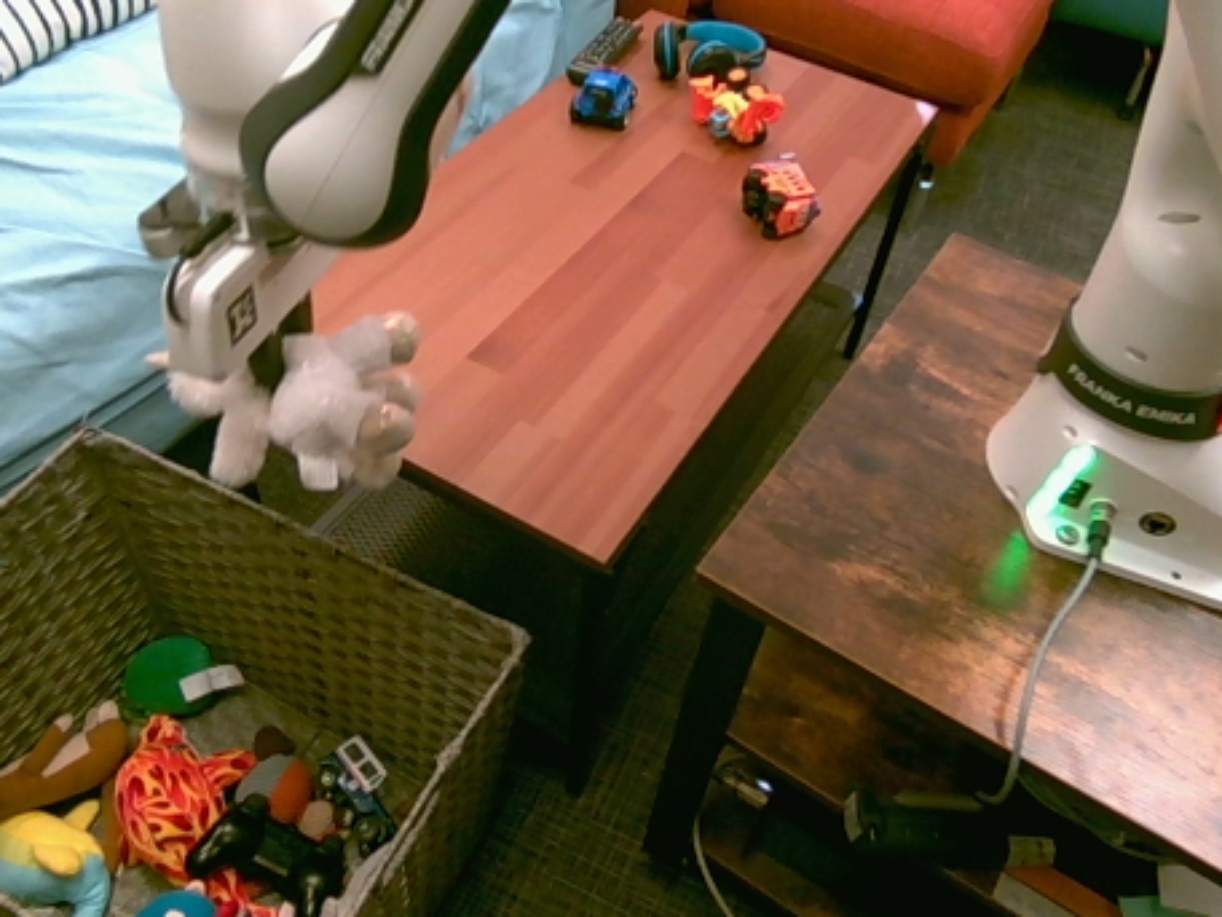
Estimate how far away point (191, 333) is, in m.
0.649
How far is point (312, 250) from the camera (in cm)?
74.0
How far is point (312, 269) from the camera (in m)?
0.747
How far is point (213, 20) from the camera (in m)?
0.572
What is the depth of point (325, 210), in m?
0.546
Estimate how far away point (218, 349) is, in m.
0.661
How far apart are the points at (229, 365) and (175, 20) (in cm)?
20.9
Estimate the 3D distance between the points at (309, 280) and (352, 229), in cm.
20.6
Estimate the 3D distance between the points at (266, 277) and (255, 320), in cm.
2.9
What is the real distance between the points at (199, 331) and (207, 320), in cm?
1.0
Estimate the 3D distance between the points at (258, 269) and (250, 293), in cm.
1.7
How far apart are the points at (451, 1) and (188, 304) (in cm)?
26.3
